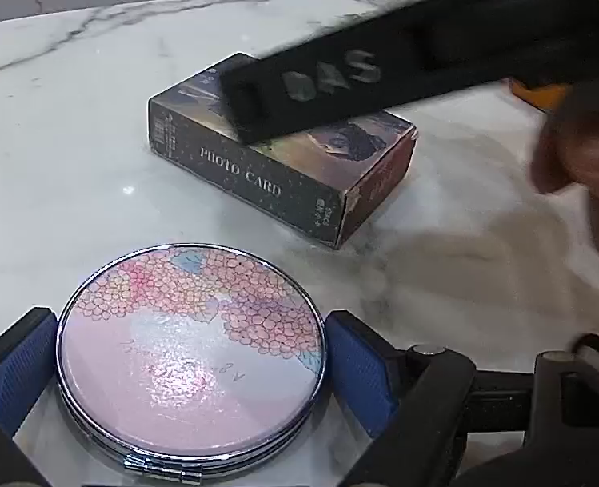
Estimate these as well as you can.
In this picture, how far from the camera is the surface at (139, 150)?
Approximately 23 cm.

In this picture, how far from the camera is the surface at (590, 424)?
Approximately 9 cm.

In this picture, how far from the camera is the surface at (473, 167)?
Approximately 25 cm.

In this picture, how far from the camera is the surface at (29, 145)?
Approximately 22 cm.

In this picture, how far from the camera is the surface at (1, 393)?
Approximately 10 cm.

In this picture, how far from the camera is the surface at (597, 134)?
Approximately 12 cm.

